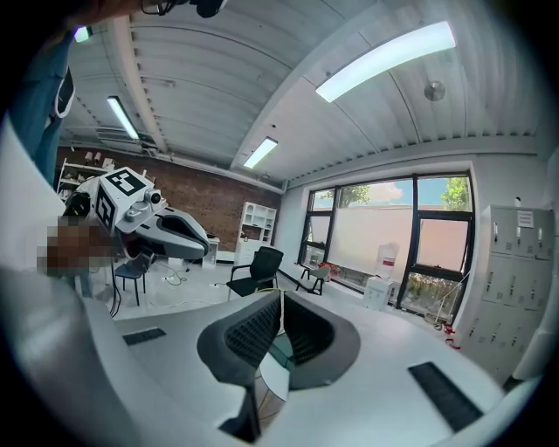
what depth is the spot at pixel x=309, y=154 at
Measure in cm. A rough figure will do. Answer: It's roughly 271 cm from the lens.
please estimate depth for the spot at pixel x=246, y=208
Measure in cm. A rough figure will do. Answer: I'd say 408 cm.
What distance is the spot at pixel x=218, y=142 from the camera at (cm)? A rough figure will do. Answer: The depth is 263 cm.
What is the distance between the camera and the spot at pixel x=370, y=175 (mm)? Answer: Close to 2368 mm.
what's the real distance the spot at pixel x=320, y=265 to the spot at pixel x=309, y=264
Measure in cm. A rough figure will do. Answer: Around 63 cm.
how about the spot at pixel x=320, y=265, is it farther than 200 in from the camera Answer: Nope.
